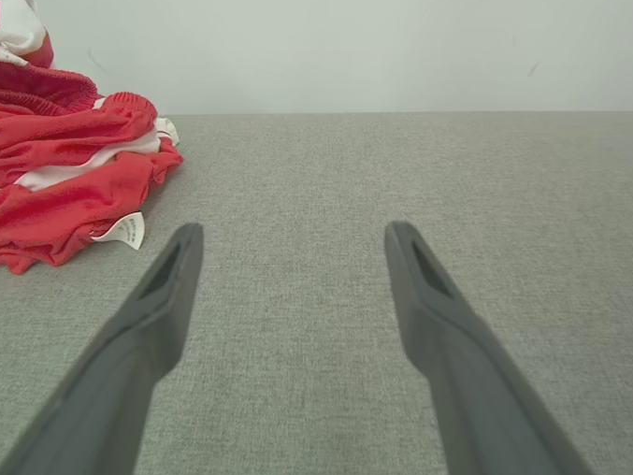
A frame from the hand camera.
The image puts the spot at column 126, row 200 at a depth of 274 mm.
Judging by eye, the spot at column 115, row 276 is 257 mm from the camera.
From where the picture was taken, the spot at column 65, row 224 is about 253 mm away.
